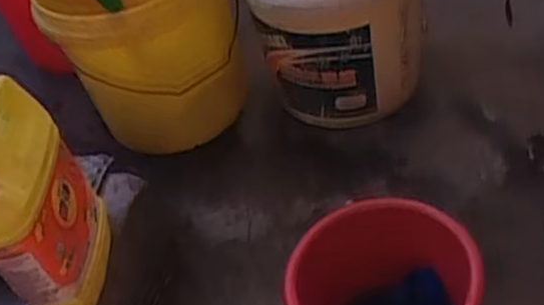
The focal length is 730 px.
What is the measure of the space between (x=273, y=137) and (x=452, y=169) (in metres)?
0.272

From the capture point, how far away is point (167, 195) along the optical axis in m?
1.012

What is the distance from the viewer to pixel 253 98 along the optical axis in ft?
3.514

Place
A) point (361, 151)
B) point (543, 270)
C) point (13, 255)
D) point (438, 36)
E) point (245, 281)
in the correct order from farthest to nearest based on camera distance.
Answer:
1. point (438, 36)
2. point (361, 151)
3. point (245, 281)
4. point (543, 270)
5. point (13, 255)

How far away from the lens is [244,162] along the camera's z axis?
1072 millimetres

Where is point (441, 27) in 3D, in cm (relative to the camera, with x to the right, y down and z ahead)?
(27.7, -20.5, 116.4)

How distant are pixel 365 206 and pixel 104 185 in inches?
13.23

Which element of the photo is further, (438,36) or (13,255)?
(438,36)

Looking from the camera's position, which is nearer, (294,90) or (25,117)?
(25,117)

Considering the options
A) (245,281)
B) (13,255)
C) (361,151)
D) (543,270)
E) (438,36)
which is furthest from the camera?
(438,36)

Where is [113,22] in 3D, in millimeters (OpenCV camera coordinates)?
(-201, -166, 937)

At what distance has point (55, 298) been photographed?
0.731 meters

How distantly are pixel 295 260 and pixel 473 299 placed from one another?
17.8 cm

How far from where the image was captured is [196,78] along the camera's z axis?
1.050 meters

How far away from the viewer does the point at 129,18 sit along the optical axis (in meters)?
0.938

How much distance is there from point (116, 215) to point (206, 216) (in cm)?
16.8

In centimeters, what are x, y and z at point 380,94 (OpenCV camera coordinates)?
(15.8, -8.5, 105.1)

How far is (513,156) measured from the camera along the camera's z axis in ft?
3.260

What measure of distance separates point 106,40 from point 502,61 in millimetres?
574

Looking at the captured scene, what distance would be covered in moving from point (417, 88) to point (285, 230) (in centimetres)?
27.8

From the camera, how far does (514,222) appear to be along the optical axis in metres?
0.898

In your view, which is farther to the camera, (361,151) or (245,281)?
(361,151)

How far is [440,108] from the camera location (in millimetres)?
1026
